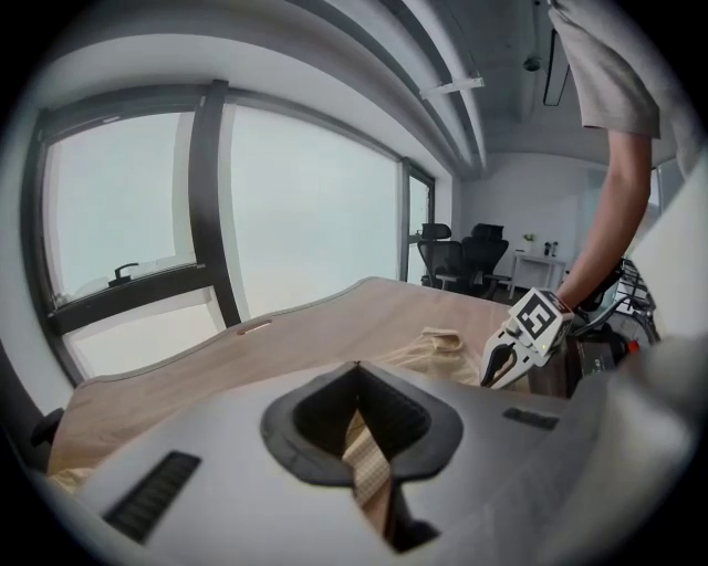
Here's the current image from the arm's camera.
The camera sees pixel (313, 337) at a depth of 43.9 centimetres.
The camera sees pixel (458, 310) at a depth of 54.4 centimetres.
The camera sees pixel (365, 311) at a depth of 57.9 centimetres.
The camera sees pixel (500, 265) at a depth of 237.1 centimetres.
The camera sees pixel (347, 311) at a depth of 58.3 centimetres.
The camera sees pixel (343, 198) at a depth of 113.7 centimetres.
